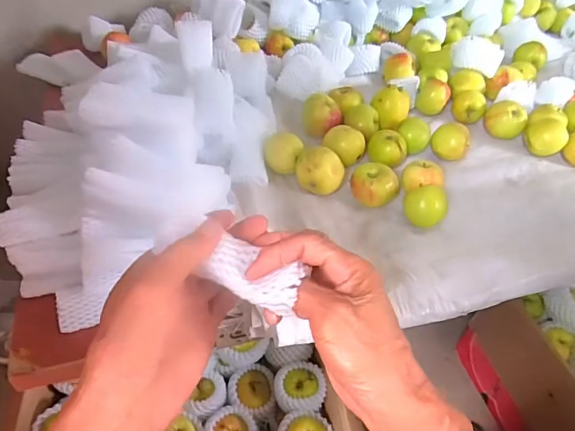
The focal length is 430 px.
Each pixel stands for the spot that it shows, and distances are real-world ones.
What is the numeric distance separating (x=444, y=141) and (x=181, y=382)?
1.932 feet

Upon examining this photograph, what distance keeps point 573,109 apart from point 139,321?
85.6 centimetres

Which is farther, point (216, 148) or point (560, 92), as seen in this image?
point (560, 92)

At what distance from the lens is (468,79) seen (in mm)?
830

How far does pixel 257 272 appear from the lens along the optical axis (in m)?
0.30

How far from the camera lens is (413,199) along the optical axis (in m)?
0.59

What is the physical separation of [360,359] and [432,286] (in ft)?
0.96

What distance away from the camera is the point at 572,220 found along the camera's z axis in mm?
630

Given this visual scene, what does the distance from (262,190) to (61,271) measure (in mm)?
272

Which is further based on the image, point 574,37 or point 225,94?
point 574,37

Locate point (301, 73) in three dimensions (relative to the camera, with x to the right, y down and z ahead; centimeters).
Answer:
(2.4, -24.2, 74.0)

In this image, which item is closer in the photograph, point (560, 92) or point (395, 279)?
point (395, 279)

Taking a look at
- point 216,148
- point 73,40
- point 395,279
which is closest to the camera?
point 395,279

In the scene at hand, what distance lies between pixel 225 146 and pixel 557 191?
1.707 ft

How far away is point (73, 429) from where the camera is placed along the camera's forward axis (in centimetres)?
22.7

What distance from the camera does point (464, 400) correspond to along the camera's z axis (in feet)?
2.91

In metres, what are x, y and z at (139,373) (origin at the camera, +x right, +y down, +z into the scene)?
(-0.083, 0.088, 0.243)

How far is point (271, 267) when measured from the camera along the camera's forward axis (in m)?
0.31

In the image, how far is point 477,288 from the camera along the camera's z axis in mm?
548

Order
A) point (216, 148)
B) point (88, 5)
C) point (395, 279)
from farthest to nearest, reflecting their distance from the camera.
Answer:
1. point (88, 5)
2. point (216, 148)
3. point (395, 279)

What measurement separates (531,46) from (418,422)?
0.97 m

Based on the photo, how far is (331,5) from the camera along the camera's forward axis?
0.94 metres

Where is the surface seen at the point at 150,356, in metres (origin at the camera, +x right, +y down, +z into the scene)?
(-0.079, 0.081, 0.249)
